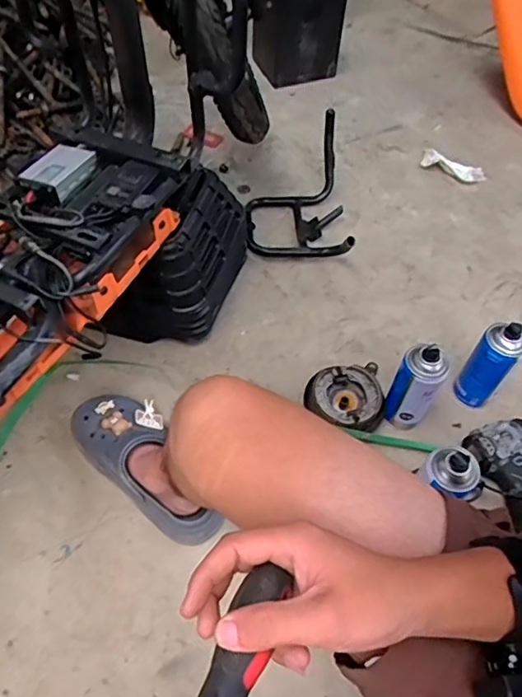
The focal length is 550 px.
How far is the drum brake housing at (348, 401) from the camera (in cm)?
90.0
